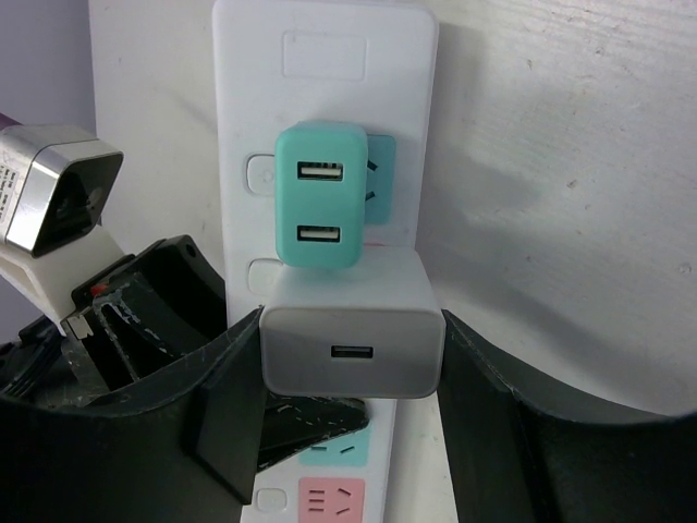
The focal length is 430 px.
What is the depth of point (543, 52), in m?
0.140
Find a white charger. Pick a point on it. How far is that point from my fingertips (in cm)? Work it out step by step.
Where the fingertips would meet: pixel (353, 320), depth ≈ 14.9 cm
White charger: pixel (356, 331), depth ≈ 11.9 cm
Forward = object depth − fingertip depth = 11.9 − 14.9 = -3.0 cm
Right of the fingertips ≈ 0.1 cm
Down from the fingertips ≈ 0.0 cm
Total distance = √(forward² + right² + down²) = √((-3.0)² + 0.1² + 0.0²) = 3.0 cm
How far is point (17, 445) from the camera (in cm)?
4.2
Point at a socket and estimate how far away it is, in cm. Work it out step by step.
Position in the image: (330, 500)
Opposite edges: (300, 500), (364, 500)
Span in pixels = 364 − 300 = 64 px
Actual span ≈ 3.2 cm
Depth = focal length × actual span ÷ span in pixels = 430 × 3.2 ÷ 64 = 21.5 cm
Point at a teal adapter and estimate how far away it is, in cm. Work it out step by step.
Position in the image: (320, 155)
Opposite edges: (276, 195), (365, 195)
Span in pixels = 365 − 276 = 89 px
Actual span ≈ 2.5 cm
Depth = focal length × actual span ÷ span in pixels = 430 × 2.5 ÷ 89 = 12.1 cm
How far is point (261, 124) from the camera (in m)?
0.150
